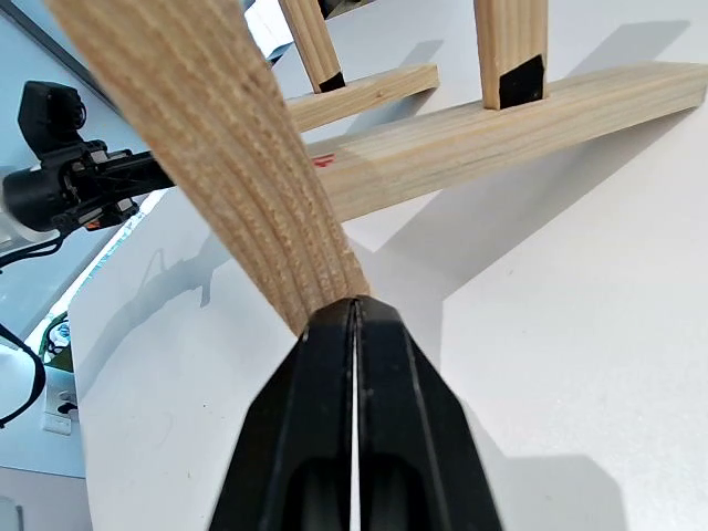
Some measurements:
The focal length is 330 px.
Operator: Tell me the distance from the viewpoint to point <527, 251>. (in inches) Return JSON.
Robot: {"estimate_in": 7.2}
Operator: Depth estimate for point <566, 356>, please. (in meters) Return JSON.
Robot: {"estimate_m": 0.148}
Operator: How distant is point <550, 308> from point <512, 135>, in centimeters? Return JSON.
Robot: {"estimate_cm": 8.2}
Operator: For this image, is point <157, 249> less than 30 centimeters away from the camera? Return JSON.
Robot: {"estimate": false}
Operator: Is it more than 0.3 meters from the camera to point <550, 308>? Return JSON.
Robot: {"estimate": false}
